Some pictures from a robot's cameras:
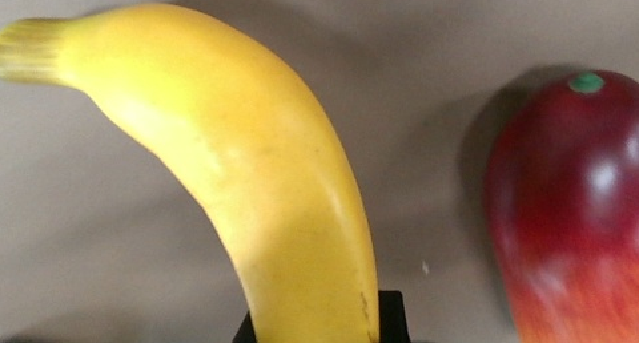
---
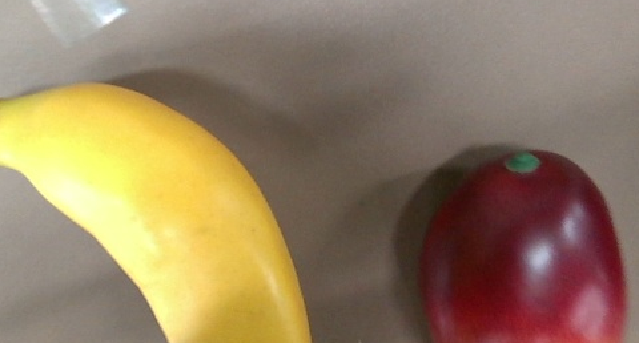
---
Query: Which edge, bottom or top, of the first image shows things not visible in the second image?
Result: bottom
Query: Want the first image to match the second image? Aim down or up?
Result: up
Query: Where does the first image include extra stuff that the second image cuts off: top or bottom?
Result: bottom
